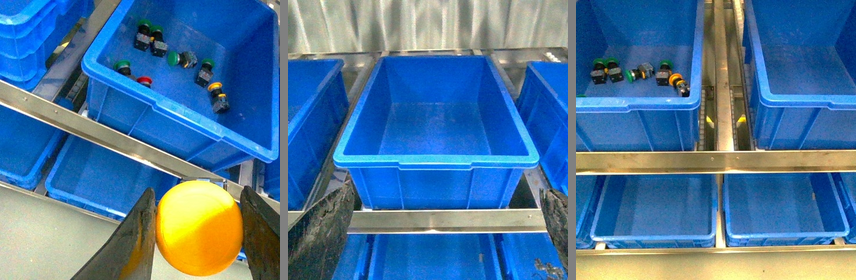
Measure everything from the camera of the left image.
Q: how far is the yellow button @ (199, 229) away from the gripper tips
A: 1.7 centimeters away.
